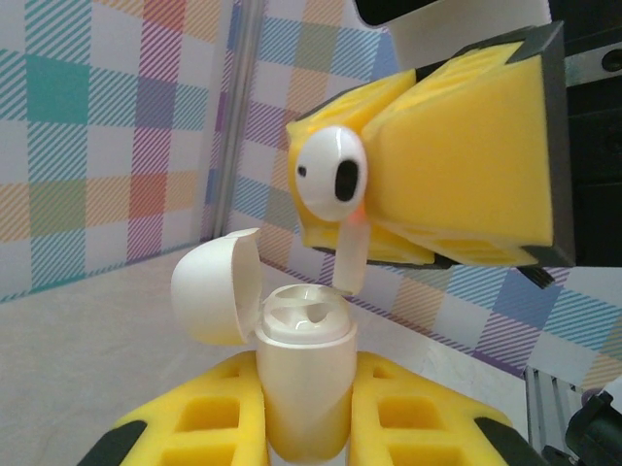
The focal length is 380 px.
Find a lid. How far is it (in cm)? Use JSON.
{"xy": [217, 277], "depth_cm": 6.8}
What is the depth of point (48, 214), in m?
0.593
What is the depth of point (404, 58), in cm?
15.1
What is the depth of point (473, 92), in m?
0.061
